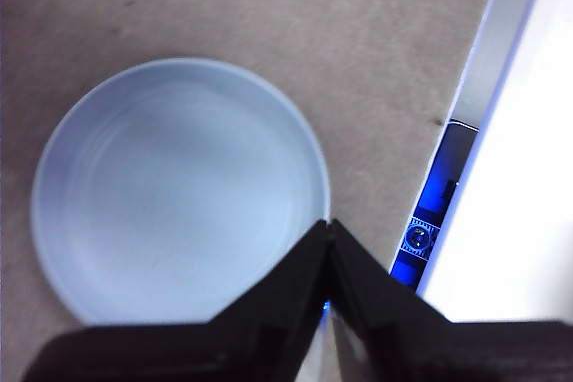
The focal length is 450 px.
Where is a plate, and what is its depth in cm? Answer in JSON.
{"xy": [181, 177], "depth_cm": 32.5}
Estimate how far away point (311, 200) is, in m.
0.32
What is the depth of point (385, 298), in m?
0.09
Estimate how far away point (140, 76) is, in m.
0.32
